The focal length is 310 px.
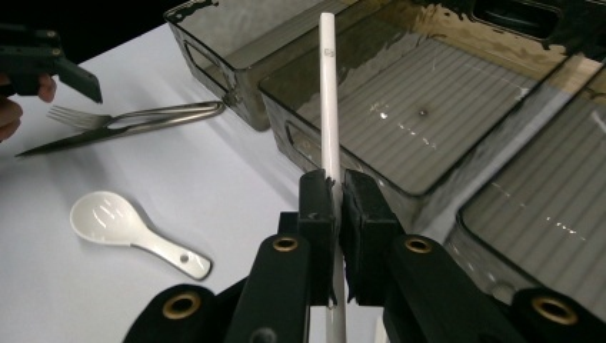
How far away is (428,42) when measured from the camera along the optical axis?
0.373m

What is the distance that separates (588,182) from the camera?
0.239 m

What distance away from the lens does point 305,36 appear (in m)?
0.276

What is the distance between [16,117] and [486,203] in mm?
413

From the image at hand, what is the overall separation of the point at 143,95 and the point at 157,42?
12.3 centimetres

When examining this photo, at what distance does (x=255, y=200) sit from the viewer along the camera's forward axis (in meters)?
0.270

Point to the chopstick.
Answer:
[328, 100]

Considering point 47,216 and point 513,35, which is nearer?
point 47,216

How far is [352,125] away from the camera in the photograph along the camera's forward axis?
30.7 cm

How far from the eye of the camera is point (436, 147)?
0.277 metres

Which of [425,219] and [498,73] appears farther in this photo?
[498,73]

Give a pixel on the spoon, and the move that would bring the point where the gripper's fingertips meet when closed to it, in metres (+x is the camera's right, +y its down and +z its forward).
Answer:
(129, 229), offset (-0.158, 0.043, 0.153)

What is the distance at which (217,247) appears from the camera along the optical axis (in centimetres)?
24.9

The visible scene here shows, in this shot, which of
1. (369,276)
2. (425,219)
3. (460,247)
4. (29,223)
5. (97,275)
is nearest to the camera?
(369,276)

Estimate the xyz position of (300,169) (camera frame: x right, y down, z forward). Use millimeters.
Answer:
(-2, -2, 284)

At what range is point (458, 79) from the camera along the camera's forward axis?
0.327 meters

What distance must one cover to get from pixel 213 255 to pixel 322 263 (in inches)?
7.60

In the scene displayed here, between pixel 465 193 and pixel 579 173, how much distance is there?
9.2 centimetres

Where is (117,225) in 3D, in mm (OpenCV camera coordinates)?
(-161, 47, 269)
